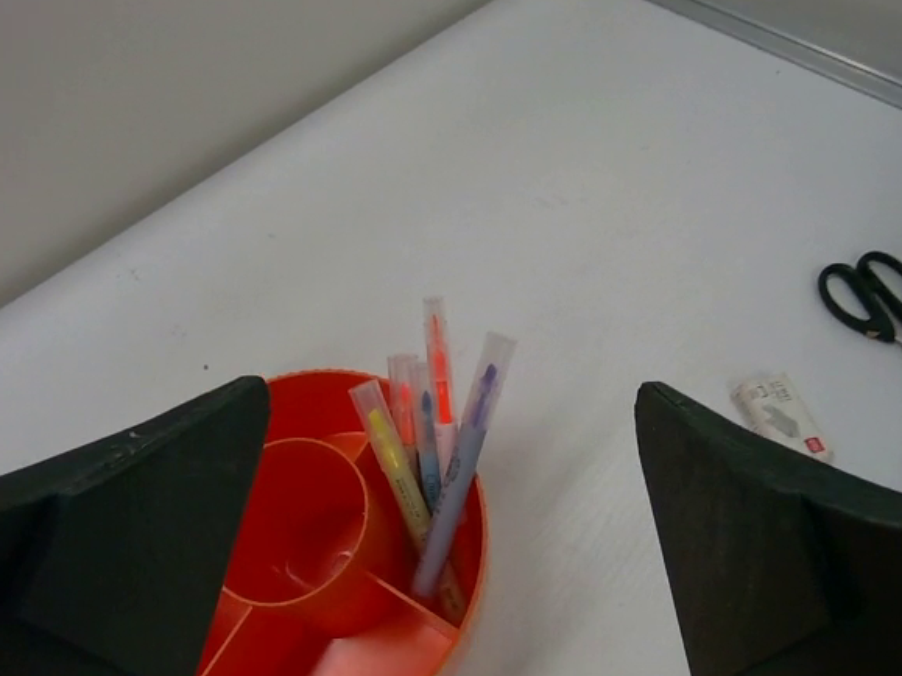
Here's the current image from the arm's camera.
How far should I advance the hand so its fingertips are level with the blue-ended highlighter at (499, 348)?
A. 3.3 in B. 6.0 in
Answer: B.
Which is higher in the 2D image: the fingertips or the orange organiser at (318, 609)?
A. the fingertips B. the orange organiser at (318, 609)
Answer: A.
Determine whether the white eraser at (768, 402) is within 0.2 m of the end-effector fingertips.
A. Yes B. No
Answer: B.
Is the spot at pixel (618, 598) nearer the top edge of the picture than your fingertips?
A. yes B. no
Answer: B.
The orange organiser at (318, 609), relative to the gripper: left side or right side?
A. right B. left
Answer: B.
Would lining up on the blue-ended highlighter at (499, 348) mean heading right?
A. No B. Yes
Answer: B.
